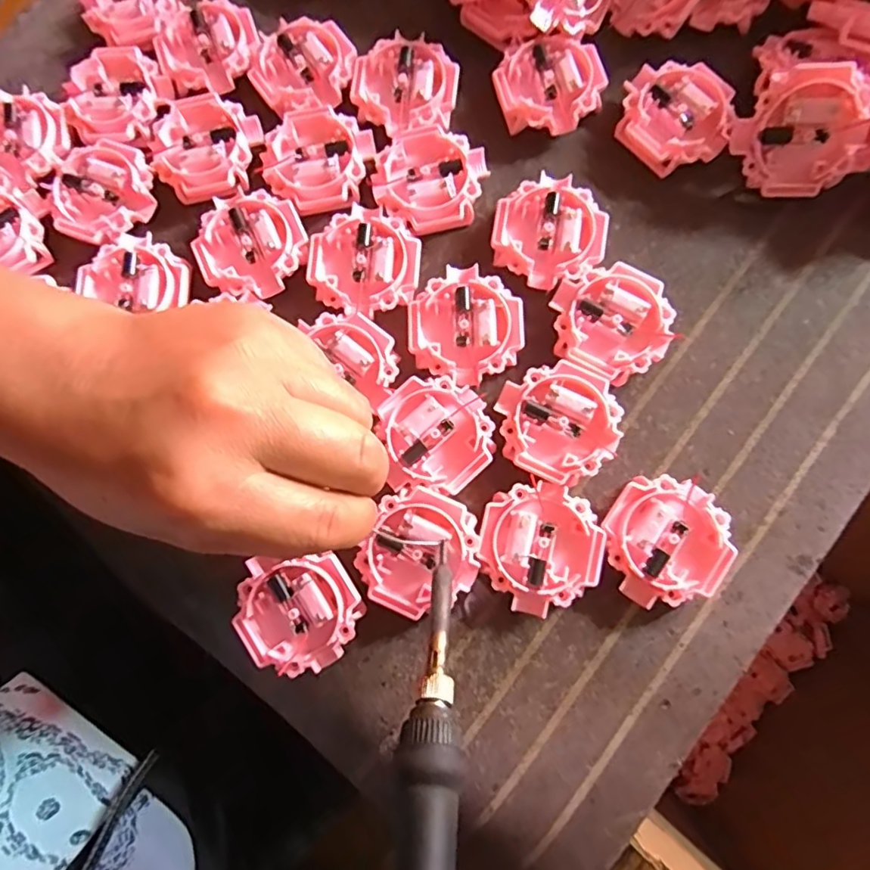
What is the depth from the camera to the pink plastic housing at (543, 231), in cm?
26.9
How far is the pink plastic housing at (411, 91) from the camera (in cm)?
28.5
